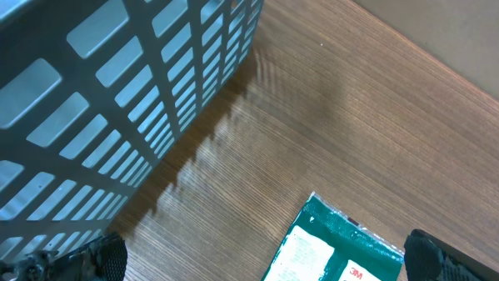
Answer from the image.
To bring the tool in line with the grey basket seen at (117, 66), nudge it left.
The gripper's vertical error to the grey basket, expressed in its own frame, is 5.2 centimeters up.
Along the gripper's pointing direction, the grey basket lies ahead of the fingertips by 6.4 centimeters.
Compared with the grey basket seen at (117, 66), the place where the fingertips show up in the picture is lower.
